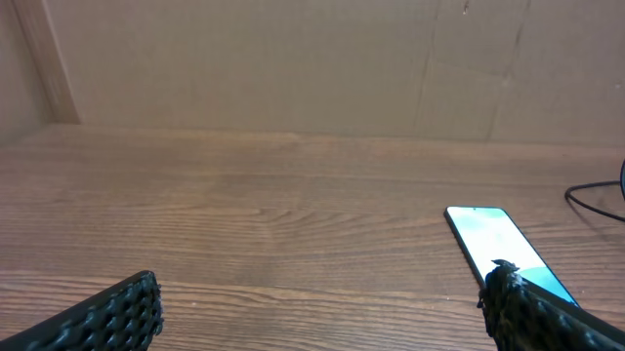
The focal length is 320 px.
**Find the depth of point (67, 210). Answer in mm. Leave out the unit.**
396

**How far is point (446, 22) away from point (36, 245), in mm? Leave out the unit.**
641

**Between point (122, 268) and point (127, 34), what's the distance, in mm? Leave out the unit.**
431

**What is the distance between point (413, 272) and point (67, 210), measured point to point, in mm? Leave out the unit.**
421

**i need the depth for point (413, 272)
Answer in mm. Leave out the unit.**
321

**depth check: point (122, 268) beyond point (127, 34)?**
no

**Find the depth of point (36, 245). Answer in mm. Leave out the unit.**
341

